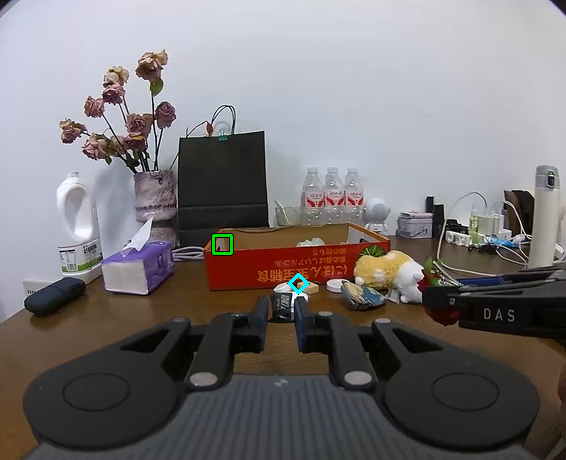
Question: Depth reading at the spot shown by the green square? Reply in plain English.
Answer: 616 millimeters from the camera.

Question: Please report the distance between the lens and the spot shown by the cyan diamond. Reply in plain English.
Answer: 441 millimeters.

